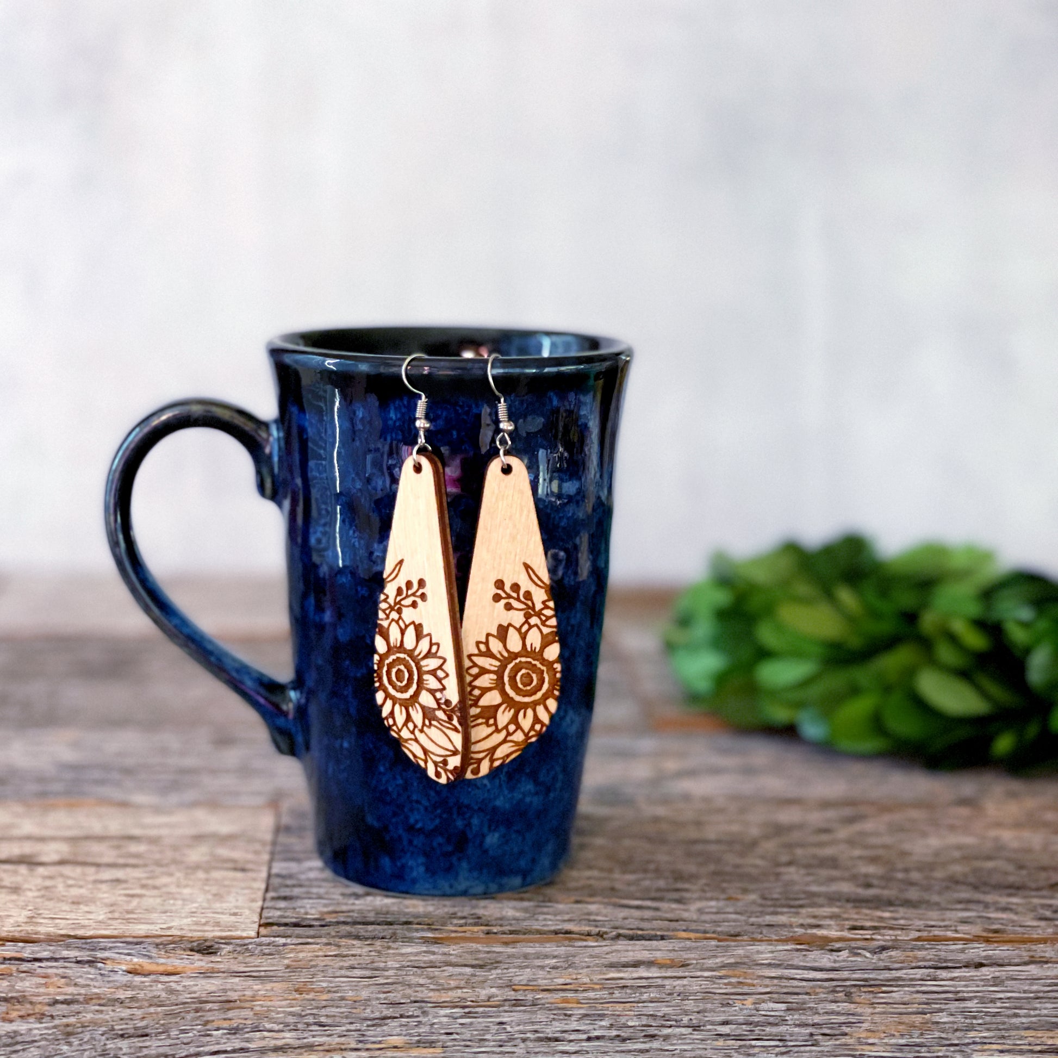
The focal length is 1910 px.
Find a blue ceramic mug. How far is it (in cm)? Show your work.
Location: (347, 581)
Endpoints: (398, 327), (423, 894)
Size in pixels = sqrt((423 - 398)**2 + (894 - 327)**2) = 568 px
True size ~ 13.9 cm
Distance = focal length * true size / size in pixels = 1910 * 13.9 / 568 = 46.7 cm
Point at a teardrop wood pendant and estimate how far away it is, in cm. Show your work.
Location: (422, 627)
Endpoints: (416, 456), (431, 777)
Size in pixels = sqrt((431 - 416)**2 + (777 - 456)**2) = 321 px
True size ~ 7.6 cm
Distance = focal length * true size / size in pixels = 1910 * 7.6 / 321 = 45.2 cm
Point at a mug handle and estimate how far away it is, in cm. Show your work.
Location: (143, 577)
Endpoints: (165, 405), (279, 751)
Size in pixels = sqrt((279 - 165)**2 + (751 - 405)**2) = 364 px
True size ~ 9.2 cm
Distance = focal length * true size / size in pixels = 1910 * 9.2 / 364 = 48.3 cm
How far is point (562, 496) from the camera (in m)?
0.46
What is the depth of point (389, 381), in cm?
44.6
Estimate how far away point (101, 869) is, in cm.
48.6
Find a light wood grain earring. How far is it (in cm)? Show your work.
Location: (507, 614)
Endpoints: (494, 353), (507, 760)
Size in pixels = sqrt((507 - 494)**2 + (760 - 353)**2) = 407 px
True size ~ 9.6 cm
Distance = focal length * true size / size in pixels = 1910 * 9.6 / 407 = 45.1 cm
